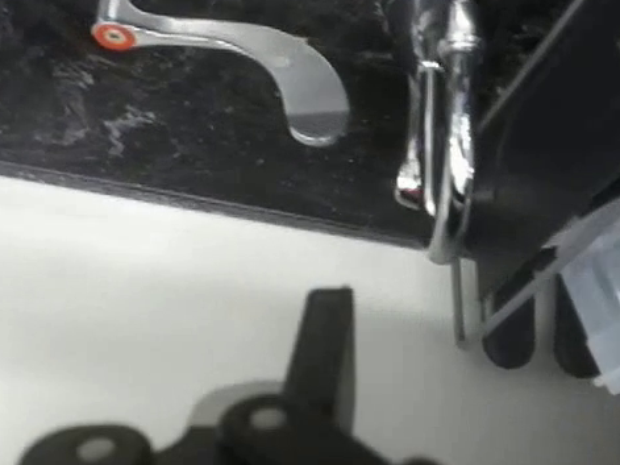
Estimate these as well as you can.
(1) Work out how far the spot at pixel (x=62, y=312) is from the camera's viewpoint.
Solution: about 50 cm
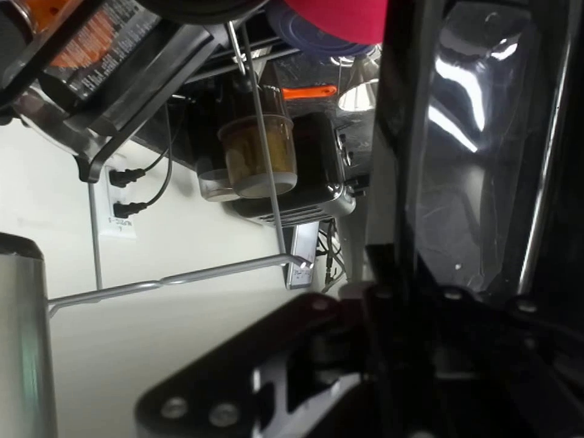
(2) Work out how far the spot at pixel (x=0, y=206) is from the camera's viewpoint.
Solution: about 47 cm
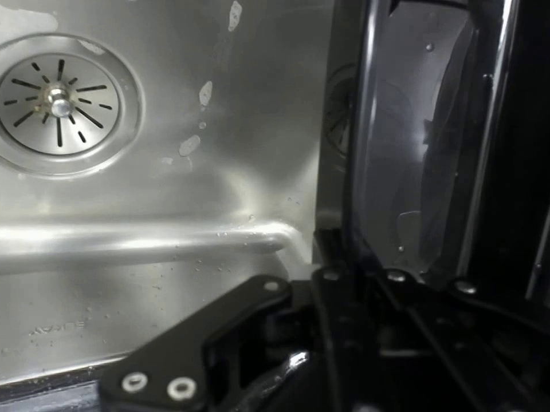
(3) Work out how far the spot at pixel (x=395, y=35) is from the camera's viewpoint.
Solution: about 16 cm
